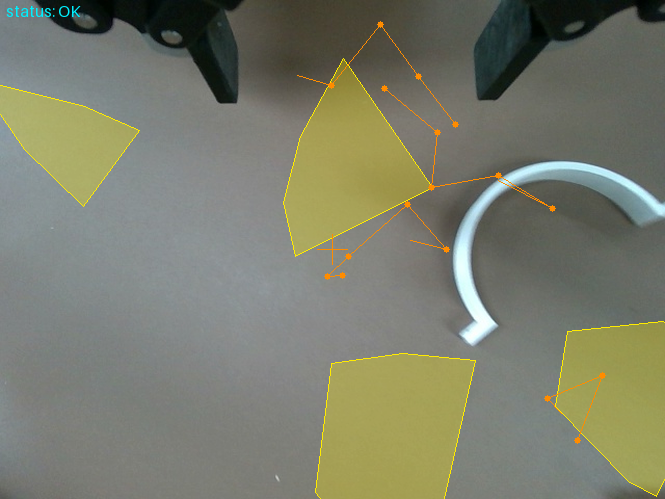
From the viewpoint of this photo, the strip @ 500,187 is 32.6 centimeters away.
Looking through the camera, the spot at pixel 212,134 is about 39.0 centimeters away.
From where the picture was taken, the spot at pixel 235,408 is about 34.7 centimeters away.
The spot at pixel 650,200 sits 30.1 centimeters from the camera.
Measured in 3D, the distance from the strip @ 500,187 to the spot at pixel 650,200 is 10.7 centimeters.
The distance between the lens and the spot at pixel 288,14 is 39.9 centimeters.
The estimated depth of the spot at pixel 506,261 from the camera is 33.2 centimeters.
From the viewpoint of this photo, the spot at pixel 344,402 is 33.4 centimeters away.
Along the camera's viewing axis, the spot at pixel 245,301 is 36.0 centimeters out.
